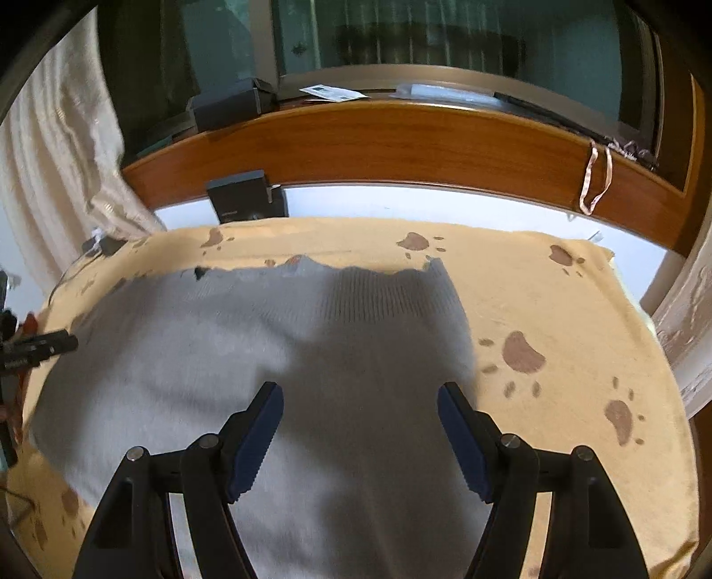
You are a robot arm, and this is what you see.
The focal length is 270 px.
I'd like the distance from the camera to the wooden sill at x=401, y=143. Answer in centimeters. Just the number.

28.7

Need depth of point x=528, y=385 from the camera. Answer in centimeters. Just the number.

17.8

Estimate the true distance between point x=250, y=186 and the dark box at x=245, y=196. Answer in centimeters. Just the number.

2.0

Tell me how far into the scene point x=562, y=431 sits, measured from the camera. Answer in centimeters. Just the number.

14.6

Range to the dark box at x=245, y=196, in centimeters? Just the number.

35.3

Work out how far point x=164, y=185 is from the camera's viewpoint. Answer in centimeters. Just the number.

37.2

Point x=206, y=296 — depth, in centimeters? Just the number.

26.0

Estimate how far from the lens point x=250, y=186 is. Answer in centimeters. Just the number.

33.9

